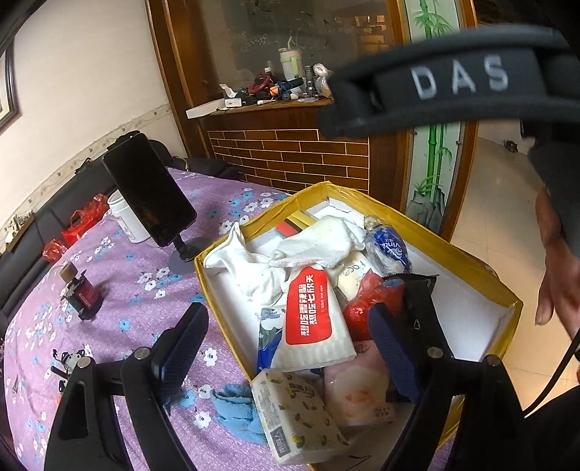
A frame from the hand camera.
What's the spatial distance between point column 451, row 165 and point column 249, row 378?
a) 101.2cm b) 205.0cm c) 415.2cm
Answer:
a) 101.2cm
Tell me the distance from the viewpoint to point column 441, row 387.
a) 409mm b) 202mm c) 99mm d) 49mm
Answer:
d) 49mm
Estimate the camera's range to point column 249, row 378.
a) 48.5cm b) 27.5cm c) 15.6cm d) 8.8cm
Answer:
c) 15.6cm
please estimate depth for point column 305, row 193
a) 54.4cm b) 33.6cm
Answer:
b) 33.6cm
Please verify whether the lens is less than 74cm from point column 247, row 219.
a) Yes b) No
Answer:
a) Yes
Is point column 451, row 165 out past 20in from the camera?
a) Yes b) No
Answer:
a) Yes
